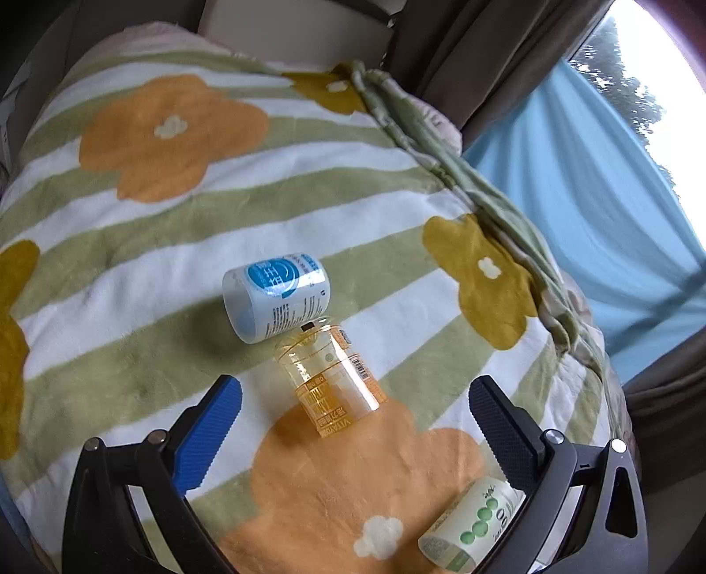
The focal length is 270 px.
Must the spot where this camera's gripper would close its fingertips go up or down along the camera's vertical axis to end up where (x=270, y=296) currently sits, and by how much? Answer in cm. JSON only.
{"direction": "up", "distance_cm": 3.9}

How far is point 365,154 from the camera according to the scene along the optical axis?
1.398ft

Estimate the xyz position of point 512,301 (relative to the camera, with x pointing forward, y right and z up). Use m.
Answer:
(0.378, 0.251, -0.002)

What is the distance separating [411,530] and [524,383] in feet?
0.818

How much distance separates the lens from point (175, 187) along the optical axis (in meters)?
0.249

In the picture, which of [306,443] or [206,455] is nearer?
[206,455]

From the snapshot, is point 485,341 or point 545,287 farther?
point 545,287

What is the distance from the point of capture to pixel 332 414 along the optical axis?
17.3cm

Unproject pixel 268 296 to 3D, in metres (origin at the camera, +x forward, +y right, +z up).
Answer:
(0.180, -0.059, 0.003)

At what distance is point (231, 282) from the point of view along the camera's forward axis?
0.183 meters

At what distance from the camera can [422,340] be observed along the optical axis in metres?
0.284

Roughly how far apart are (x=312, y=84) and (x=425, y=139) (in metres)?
0.286

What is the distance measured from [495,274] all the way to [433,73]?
0.770m

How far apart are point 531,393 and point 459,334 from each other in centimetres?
15.4

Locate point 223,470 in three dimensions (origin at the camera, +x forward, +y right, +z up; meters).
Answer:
(0.148, -0.092, -0.120)

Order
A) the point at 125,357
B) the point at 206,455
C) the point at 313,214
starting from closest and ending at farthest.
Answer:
1. the point at 206,455
2. the point at 125,357
3. the point at 313,214

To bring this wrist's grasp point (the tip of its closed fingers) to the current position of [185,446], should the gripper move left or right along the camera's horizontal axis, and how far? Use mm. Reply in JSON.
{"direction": "left", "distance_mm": 52}

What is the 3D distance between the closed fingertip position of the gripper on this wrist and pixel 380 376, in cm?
12.0

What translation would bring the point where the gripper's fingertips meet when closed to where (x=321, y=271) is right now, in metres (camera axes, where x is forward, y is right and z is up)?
(0.086, -0.026, 0.060)

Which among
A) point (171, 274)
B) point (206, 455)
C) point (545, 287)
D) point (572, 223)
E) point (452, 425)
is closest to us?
point (206, 455)

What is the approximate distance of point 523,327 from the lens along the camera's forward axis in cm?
36.2

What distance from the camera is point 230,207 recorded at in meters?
0.269

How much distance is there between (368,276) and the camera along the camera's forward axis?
0.298m

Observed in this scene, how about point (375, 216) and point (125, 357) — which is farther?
point (375, 216)

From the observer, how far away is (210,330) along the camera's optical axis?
0.197 metres

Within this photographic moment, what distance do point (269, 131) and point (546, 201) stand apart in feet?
2.904

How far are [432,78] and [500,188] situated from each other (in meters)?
0.465
